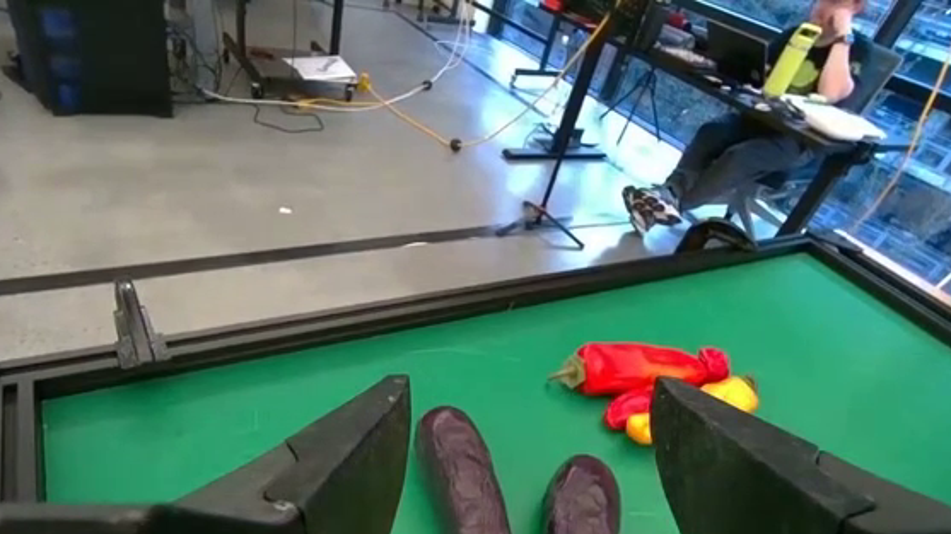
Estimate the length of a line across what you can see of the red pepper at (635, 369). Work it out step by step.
Actual span ≈ 12.6 cm
Edges: (562, 369), (728, 369)
Apparent span = 728 - 562 = 166 px
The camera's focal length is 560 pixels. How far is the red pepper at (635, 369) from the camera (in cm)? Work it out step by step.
Depth = focal length * actual span / apparent span = 560 * 12.6 / 166 = 42.5 cm
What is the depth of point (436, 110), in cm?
294.7
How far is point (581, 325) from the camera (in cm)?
47.9
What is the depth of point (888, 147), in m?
1.699
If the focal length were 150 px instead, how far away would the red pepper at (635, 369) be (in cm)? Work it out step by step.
Depth = focal length * actual span / apparent span = 150 * 12.6 / 166 = 11.4 cm
